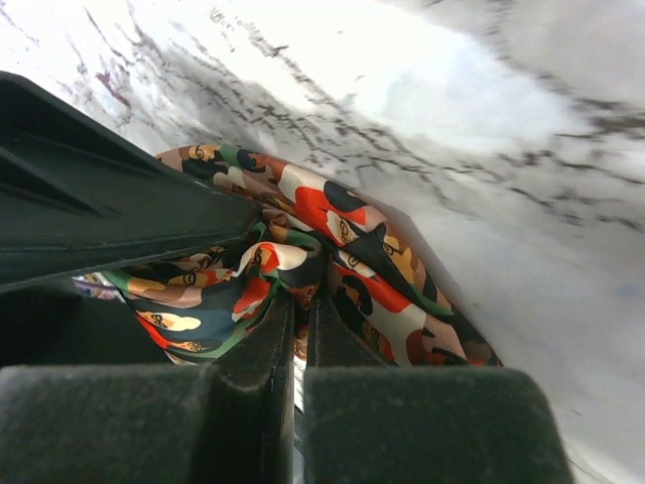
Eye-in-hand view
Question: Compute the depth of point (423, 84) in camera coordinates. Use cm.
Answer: About 7.6 cm.

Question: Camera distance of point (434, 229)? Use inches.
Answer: About 3.8 in.

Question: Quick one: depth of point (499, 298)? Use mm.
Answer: About 95 mm.

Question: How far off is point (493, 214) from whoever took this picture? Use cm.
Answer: About 8.2 cm.

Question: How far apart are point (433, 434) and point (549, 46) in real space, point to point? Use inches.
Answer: About 2.3 in.

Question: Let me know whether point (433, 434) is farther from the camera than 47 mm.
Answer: Nope.

